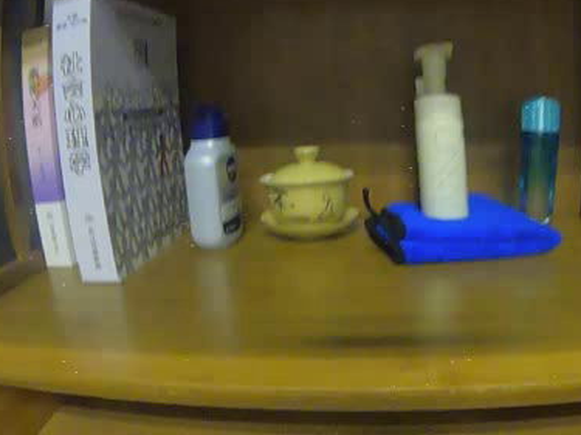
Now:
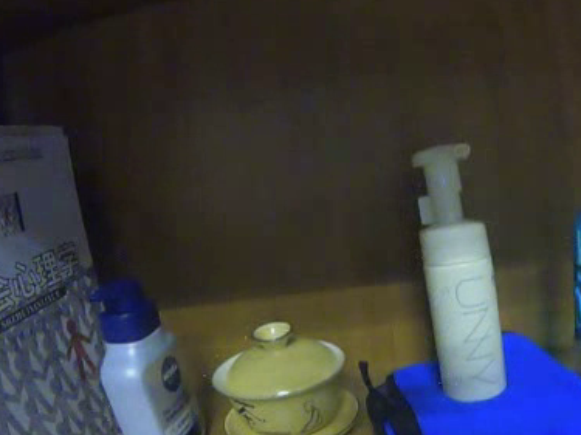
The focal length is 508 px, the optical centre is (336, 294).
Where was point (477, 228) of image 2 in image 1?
[454, 98]
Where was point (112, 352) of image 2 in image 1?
[194, 146]
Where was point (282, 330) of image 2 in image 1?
[312, 151]
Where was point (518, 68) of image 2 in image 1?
[500, 9]
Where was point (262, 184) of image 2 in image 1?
[308, 69]
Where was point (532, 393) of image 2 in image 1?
[483, 212]
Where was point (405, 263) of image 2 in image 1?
[403, 131]
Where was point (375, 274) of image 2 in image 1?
[382, 137]
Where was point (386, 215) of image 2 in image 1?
[395, 100]
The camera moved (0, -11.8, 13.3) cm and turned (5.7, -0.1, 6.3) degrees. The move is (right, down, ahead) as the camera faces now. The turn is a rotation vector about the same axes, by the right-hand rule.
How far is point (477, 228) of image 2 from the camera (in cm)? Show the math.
Match in image 1: (454, 98)
Lens distortion: too large to triangulate
Depth: about 28.3 cm
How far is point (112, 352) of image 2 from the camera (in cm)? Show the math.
Match in image 1: (194, 146)
Lens distortion: too large to triangulate
Depth: about 25.3 cm
